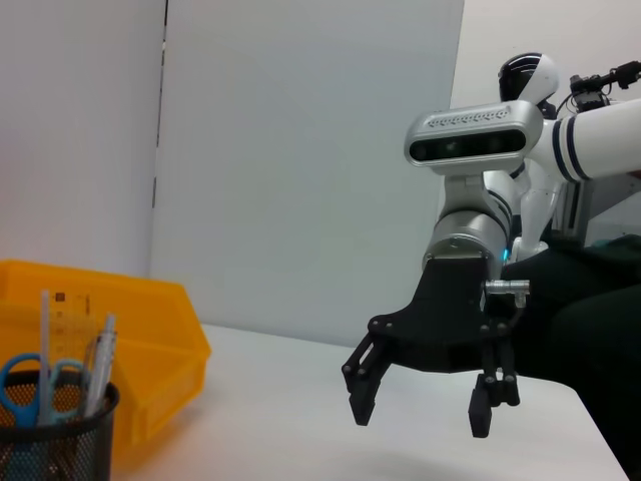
Depth-wise, the point at 274,406 exceeds the pen holder at 55,441 by 309 mm.
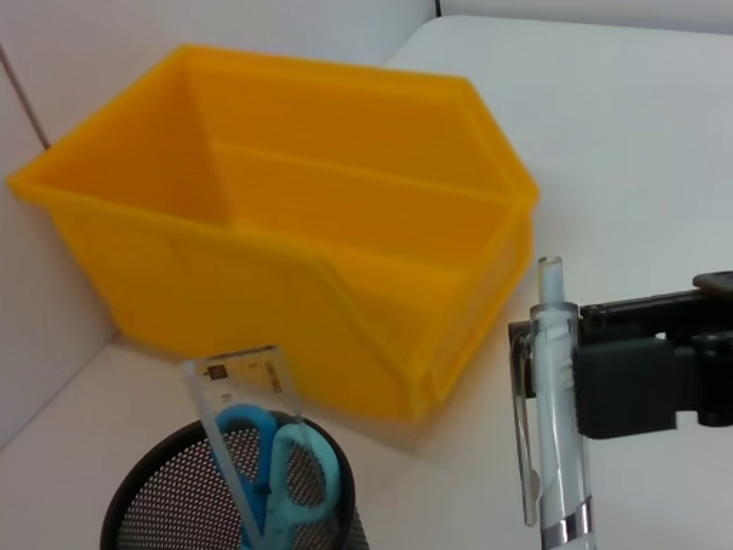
Depth-wise, the point at 6,439 exceeds the point at 370,543 by 77 mm.
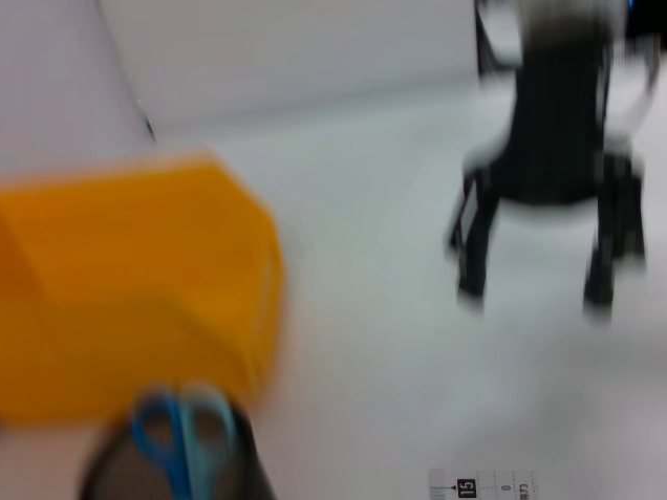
Depth-wise, the point at 145,78 exceeds the point at 350,324 by 259 mm.
